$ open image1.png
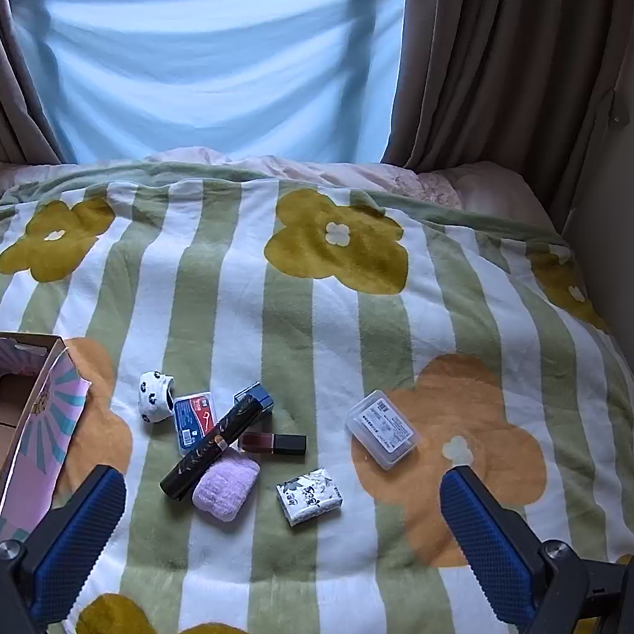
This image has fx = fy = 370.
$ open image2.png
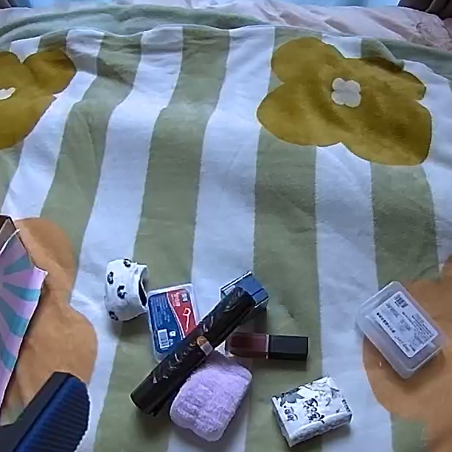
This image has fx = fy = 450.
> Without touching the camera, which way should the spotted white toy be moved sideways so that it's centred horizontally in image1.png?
right
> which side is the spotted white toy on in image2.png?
left
